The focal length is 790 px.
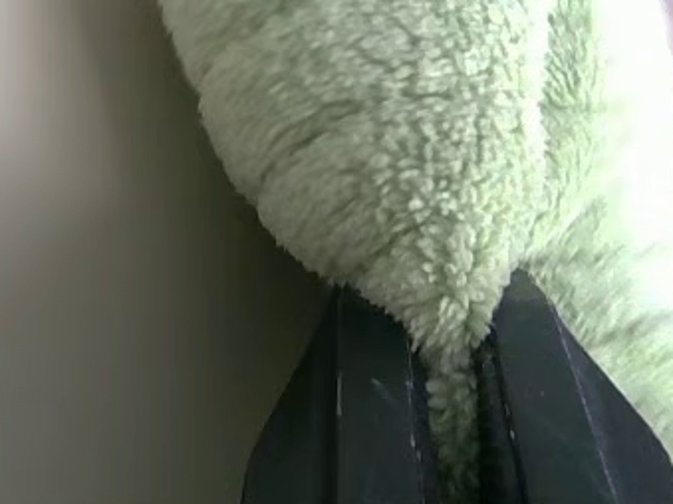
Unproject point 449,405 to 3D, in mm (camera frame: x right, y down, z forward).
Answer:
(10, 14, 69)

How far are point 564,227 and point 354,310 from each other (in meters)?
0.042

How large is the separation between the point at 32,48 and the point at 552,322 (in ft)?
0.200

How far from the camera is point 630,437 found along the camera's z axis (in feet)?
0.219

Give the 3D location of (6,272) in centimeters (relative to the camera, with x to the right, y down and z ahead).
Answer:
(-3.2, 0.2, 7.8)

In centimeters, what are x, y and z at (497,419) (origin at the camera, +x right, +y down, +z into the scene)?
(1.4, 1.4, 6.6)

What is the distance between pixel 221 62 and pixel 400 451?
0.042 meters

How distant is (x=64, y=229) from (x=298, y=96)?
0.095 ft

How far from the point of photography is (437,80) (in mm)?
73

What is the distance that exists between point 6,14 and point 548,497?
2.81 inches

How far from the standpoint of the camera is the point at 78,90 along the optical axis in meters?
0.086

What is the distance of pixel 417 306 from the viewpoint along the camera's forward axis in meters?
0.069

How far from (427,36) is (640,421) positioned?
0.040 meters

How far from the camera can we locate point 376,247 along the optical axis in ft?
0.230

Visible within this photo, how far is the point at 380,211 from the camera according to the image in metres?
0.070

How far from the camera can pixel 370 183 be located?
71mm

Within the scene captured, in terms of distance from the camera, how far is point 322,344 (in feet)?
0.227

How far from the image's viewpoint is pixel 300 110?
0.243 feet
